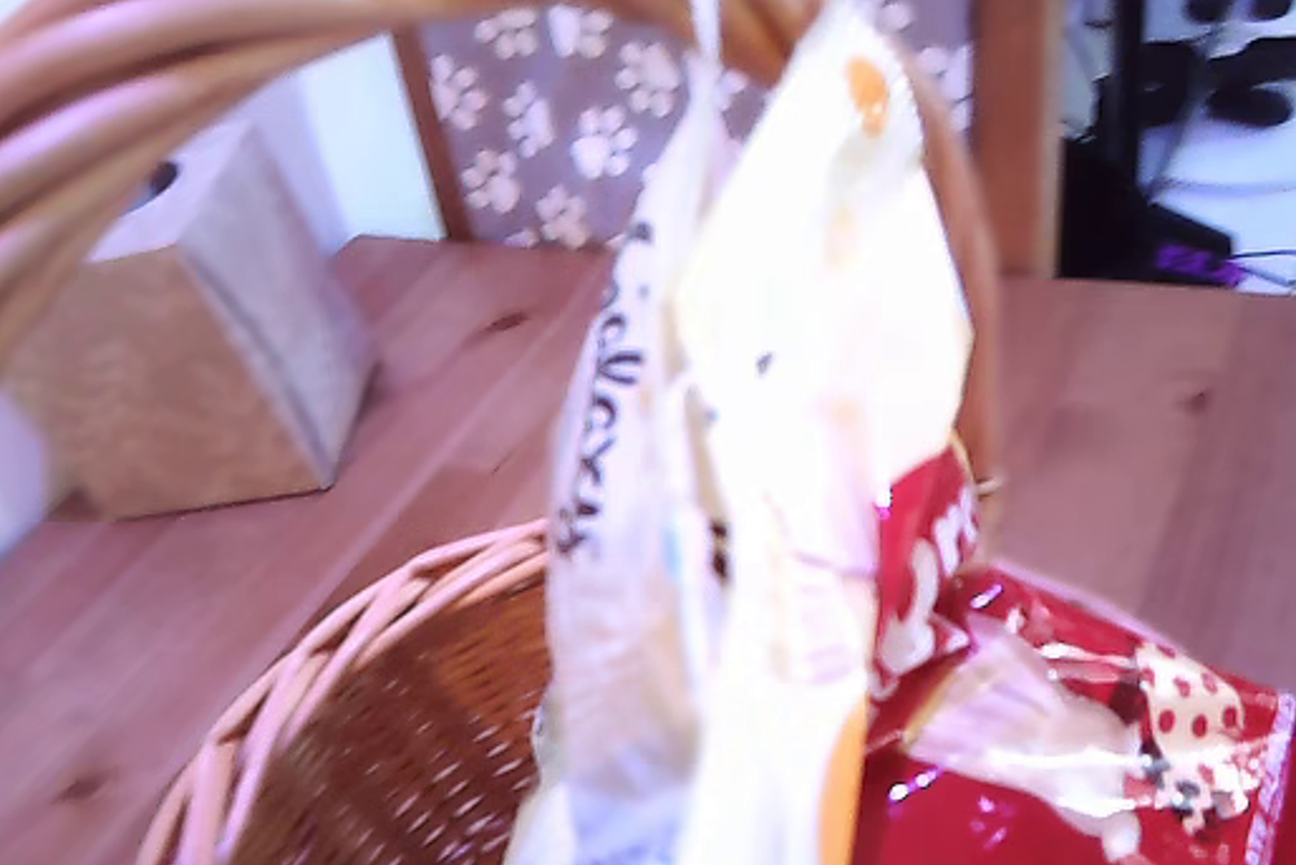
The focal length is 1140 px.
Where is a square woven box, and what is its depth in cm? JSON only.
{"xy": [187, 336], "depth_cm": 43.6}
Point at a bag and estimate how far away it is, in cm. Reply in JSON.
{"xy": [742, 563], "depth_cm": 9.1}
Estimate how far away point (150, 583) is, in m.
0.48
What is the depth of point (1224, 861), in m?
0.14
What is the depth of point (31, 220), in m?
0.11
